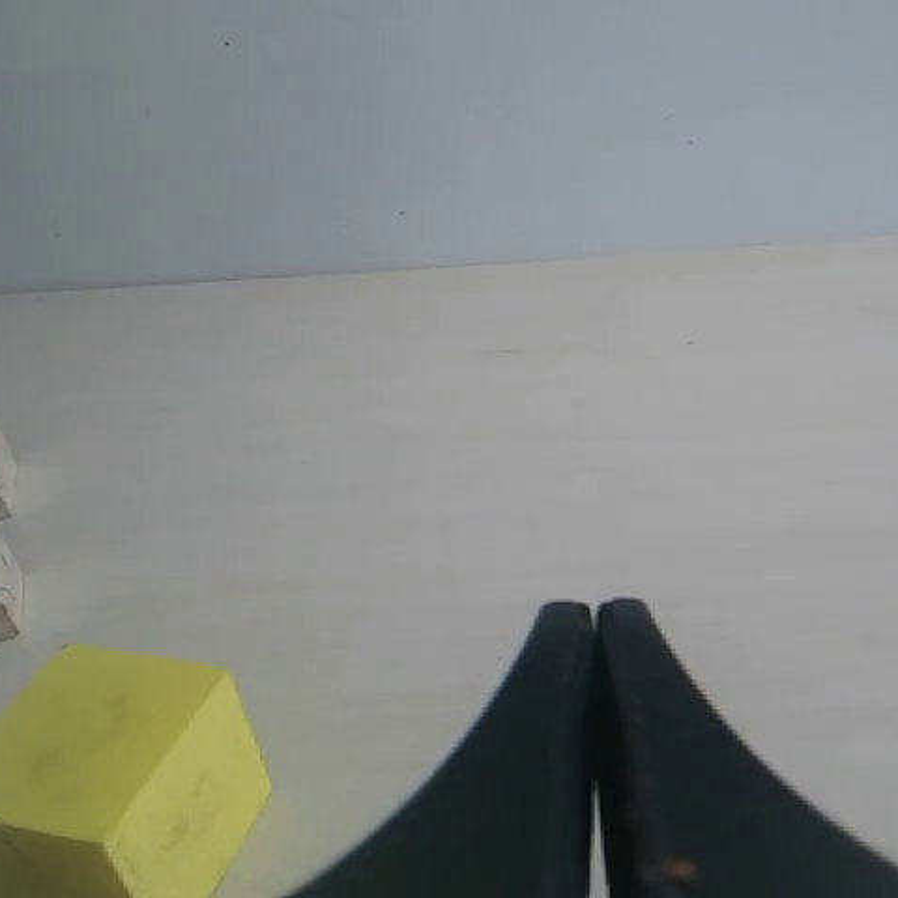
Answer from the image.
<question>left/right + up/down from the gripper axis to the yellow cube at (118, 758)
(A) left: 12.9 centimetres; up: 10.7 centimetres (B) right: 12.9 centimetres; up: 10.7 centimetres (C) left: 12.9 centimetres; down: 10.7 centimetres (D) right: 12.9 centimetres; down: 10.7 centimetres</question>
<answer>C</answer>
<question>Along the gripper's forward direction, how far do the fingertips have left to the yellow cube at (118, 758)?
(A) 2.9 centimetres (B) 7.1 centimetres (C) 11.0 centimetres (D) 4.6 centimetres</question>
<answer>C</answer>
